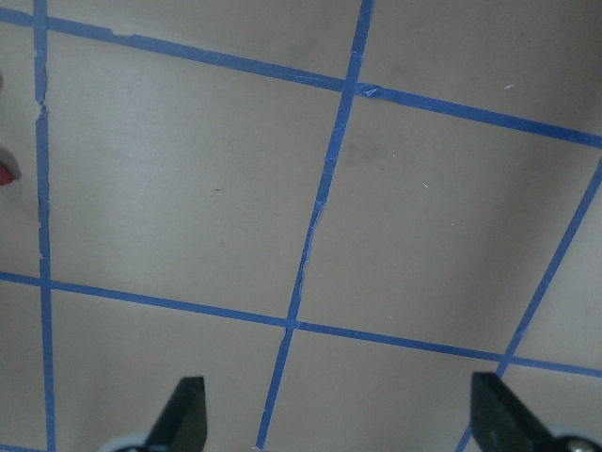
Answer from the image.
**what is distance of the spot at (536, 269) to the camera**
around 423 mm

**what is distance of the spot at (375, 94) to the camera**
around 355 mm

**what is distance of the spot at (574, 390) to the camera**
around 488 mm

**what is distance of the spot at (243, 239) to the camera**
around 406 mm

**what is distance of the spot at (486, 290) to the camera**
around 433 mm

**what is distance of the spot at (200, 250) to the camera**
around 410 mm

